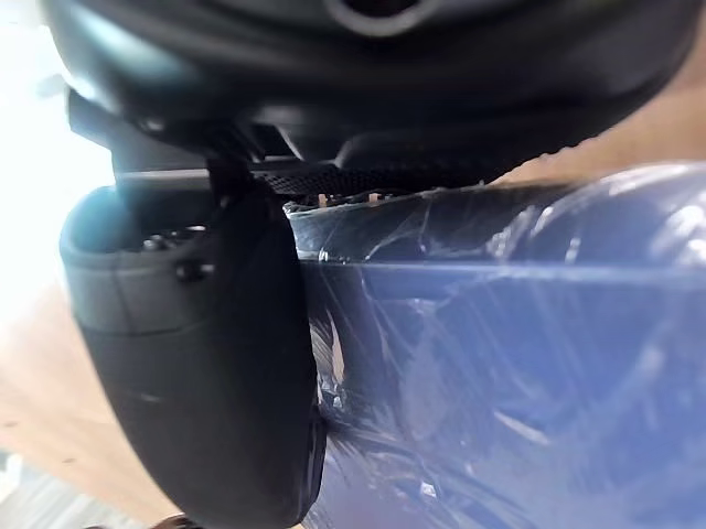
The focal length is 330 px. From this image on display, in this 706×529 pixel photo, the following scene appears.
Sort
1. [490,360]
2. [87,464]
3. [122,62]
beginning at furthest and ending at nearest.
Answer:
1. [87,464]
2. [490,360]
3. [122,62]

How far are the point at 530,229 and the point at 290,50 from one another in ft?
0.13

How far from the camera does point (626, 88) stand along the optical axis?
0.04 metres

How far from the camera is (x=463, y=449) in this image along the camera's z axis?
0.07 meters

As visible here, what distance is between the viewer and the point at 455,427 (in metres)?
0.07

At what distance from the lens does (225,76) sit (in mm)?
36

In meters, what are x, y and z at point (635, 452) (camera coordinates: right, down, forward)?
(0.042, 0.028, 0.051)

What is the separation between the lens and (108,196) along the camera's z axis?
51mm

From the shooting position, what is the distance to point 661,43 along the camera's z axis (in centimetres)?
3.9

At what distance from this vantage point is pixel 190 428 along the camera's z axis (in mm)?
61

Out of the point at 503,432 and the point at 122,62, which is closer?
the point at 122,62

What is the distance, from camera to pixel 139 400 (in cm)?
5.5

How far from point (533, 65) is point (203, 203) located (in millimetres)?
47

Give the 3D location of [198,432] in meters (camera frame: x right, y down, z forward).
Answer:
(-0.030, 0.031, 0.062)

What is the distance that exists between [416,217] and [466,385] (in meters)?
0.03

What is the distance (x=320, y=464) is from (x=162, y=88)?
9.3 cm

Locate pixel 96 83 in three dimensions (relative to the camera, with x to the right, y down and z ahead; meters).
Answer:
(-0.031, -0.022, 0.038)

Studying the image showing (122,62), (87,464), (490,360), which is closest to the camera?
(122,62)

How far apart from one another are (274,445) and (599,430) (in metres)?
0.06

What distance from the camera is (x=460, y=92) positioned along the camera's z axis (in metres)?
0.04

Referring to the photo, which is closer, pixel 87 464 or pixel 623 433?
pixel 623 433
